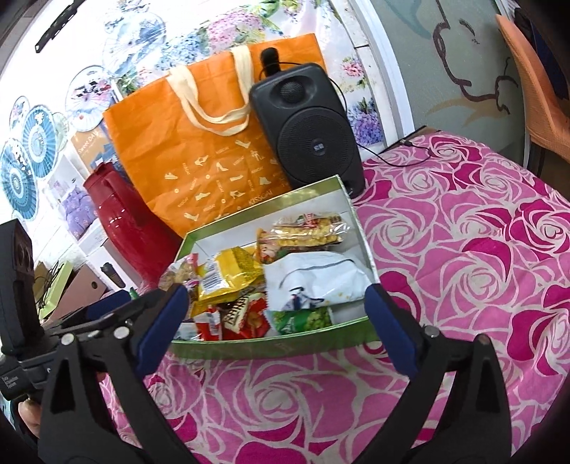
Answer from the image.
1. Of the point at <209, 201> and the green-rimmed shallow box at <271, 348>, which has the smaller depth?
the green-rimmed shallow box at <271, 348>
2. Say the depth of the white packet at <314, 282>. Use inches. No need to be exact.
~7 in
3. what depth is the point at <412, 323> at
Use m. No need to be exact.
~0.07 m
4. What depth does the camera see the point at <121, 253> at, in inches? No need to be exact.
~16 in
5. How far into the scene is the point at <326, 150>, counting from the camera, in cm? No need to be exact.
~30 cm
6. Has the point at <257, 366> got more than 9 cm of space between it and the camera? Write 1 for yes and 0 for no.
1
